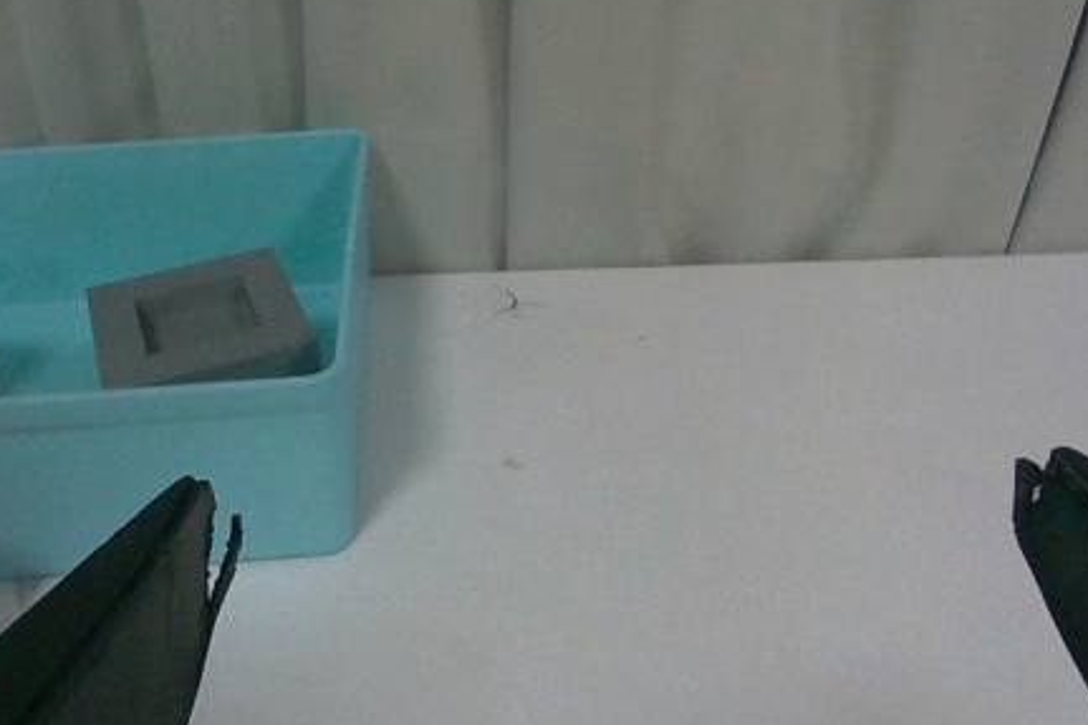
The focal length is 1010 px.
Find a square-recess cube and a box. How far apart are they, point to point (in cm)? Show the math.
Square-recess cube: at (213, 322), depth: about 46.4 cm
Box: at (18, 481), depth: about 39.6 cm
Gap in the image plane: about 8.3 cm
Depth gap = 46.4 - 39.6 = 6.8 cm
Distance = sqrt(gap in the image plane^2 + depth gap^2) = sqrt(8.3^2 + 6.8^2) = 10.7 cm
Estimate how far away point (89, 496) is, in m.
0.405
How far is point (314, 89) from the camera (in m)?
0.562
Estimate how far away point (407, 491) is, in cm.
47.0
